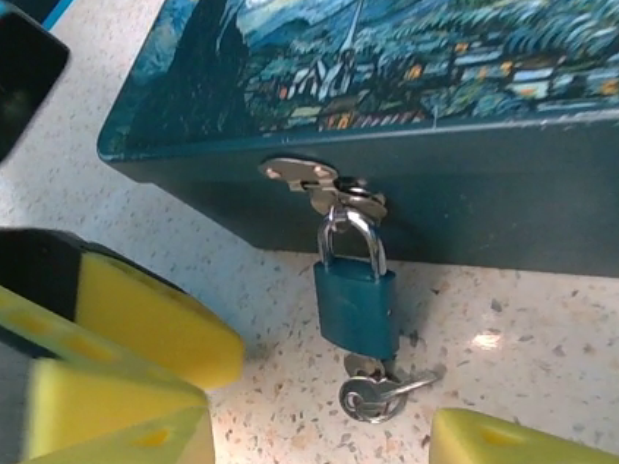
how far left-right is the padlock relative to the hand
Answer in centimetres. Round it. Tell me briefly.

Around 1 cm right.

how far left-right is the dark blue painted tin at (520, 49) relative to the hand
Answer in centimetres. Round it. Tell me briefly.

Around 4 cm right.

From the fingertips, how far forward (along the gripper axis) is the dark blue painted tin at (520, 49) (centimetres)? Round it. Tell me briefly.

The dark blue painted tin at (520, 49): 4 cm.

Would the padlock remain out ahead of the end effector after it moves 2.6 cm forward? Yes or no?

Yes.

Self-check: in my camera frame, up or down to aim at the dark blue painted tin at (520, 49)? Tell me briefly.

In the picture, up.

